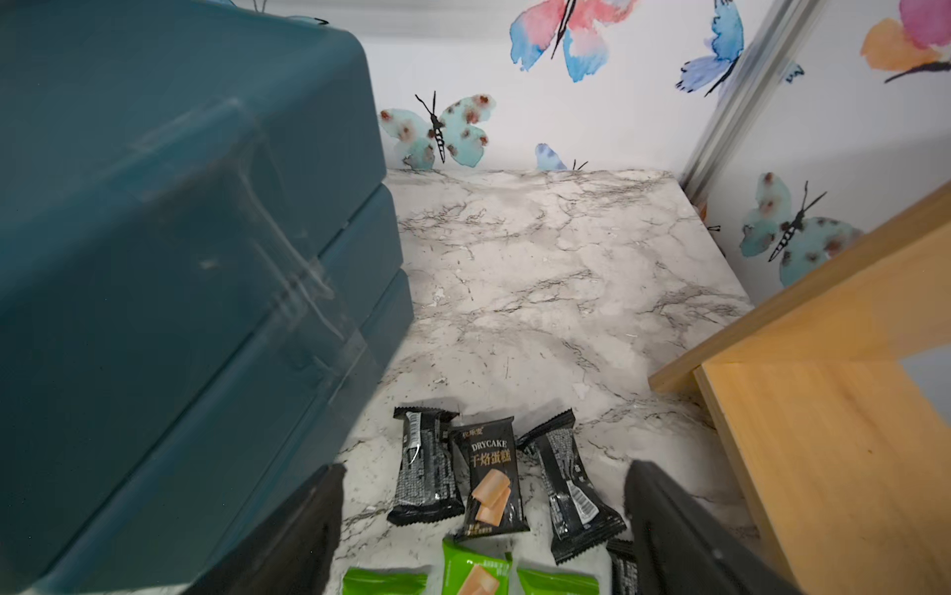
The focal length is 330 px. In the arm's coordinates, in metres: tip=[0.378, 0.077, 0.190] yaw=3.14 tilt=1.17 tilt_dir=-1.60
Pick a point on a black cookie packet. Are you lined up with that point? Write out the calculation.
Black cookie packet: pixel (483, 441)
Spot straight below the gripper: (467, 550)
Error right in the picture ≈ 0.011 m
Error up in the picture ≈ 0.062 m
Picture right, in the arm's axes = (cos(yaw), sin(yaw)) = (cos(3.14), sin(3.14)) = (-1.000, 0.002)
Picture up, in the arm's axes = (-sin(yaw), cos(yaw)) = (-0.002, -1.000)
Move = error right * picture right + error up * picture up = 0.011 * (-1.000, 0.002) + 0.062 * (-0.002, -1.000) = (-0.011, -0.062) m
New position = tip + move = (0.378, 0.077) + (-0.011, -0.062) = (0.367, 0.015) m
Length of the move = sqrt((-0.011)^2 + (-0.062)^2) = 0.063 m
Lined up (within 0.02 m)? 0.063 >= 0.02, so no
